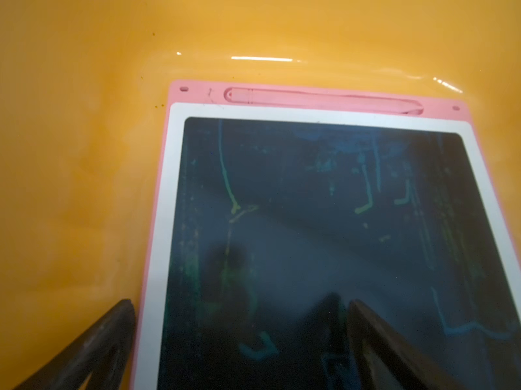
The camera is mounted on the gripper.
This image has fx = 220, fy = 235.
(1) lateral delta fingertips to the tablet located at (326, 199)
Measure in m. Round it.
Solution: About 0.04 metres right, I think.
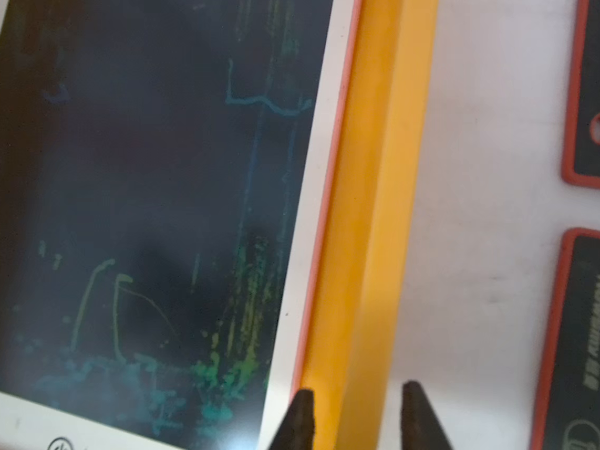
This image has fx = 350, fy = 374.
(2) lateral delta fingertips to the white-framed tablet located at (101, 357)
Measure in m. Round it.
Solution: About 0.10 metres left, I think.
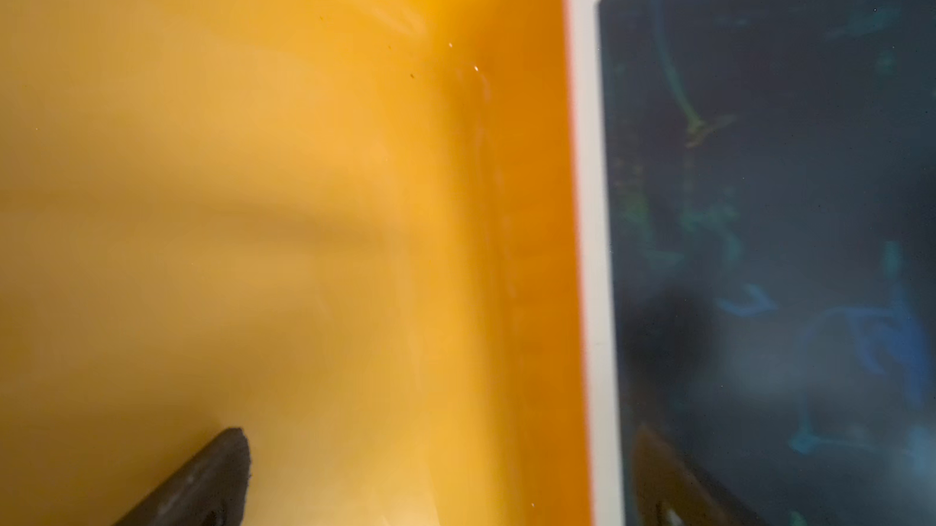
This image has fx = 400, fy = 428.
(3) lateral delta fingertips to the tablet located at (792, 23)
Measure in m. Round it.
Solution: About 0.10 metres right, I think.
